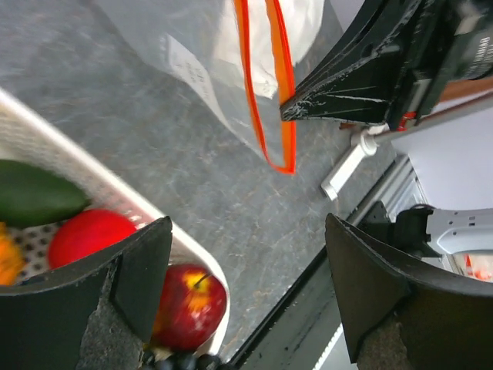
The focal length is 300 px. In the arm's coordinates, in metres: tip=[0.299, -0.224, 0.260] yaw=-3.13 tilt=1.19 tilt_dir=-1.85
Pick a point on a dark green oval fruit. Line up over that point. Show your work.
Dark green oval fruit: at (36, 196)
Where the gripper would land: (124, 240)
Error right in the image: about -0.089 m
Error up in the image: about 0.032 m
Image right, in the arm's axes = (cos(yaw), sin(yaw)) = (cos(-3.13), sin(-3.13)) = (-1.000, -0.012)
Image up, in the arm's axes = (-sin(yaw), cos(yaw)) = (0.012, -1.000)
Move = error right * image right + error up * image up = -0.089 * (-1.000, -0.012) + 0.032 * (0.012, -1.000) = (0.089, -0.031) m
Goal = tip + move = (0.299, -0.224) + (0.089, -0.031) = (0.388, -0.255) m
Length of the move = sqrt(0.089^2 + (-0.031)^2) = 0.094 m
Lined up to begin with (within 0.02 m)? 0.094 >= 0.02, so no
